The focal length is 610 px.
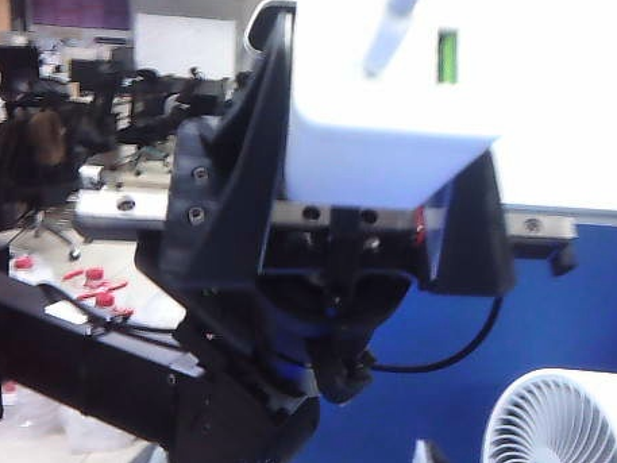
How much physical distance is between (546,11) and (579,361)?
1.21 meters

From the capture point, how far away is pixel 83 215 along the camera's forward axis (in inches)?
8.30

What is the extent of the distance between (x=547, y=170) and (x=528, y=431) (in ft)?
3.98

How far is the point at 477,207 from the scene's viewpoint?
0.19 m

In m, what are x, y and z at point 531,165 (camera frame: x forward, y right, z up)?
(1.652, 0.613, 0.182)

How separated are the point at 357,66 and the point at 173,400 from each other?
8.85 inches

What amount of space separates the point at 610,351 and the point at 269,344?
543 mm

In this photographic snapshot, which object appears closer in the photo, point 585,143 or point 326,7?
point 326,7

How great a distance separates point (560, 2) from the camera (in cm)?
155.8

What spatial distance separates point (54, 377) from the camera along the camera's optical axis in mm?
349

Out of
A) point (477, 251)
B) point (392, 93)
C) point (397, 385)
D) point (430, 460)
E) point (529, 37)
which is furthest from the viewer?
point (529, 37)

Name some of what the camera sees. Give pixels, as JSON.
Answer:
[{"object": "charger brick", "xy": [369, 61]}]

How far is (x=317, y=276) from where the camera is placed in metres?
0.21

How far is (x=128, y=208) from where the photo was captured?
21.4 centimetres

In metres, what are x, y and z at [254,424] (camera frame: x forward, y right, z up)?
(0.287, -0.024, -0.088)

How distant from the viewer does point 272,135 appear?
16.3 centimetres

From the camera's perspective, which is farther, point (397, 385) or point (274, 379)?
point (397, 385)

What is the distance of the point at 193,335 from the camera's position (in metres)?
0.29
